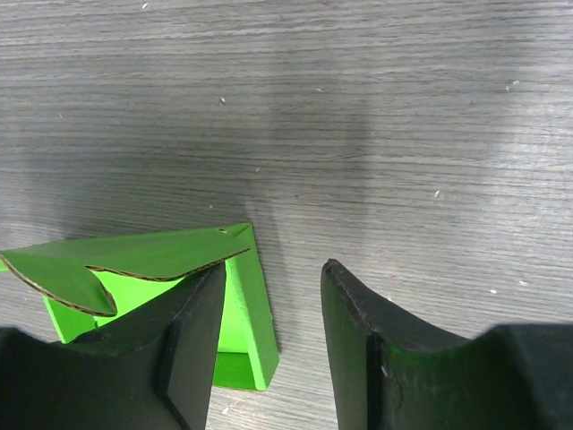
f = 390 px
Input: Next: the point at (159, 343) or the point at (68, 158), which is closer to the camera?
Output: The point at (159, 343), I think.
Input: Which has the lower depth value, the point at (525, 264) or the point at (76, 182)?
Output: The point at (525, 264) is the nearer one.
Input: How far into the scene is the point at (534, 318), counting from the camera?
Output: Somewhere near 169 mm.
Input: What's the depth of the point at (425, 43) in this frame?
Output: Close to 148 mm.
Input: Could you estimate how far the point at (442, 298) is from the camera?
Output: 178 mm from the camera.
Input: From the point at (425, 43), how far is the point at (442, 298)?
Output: Approximately 110 mm.
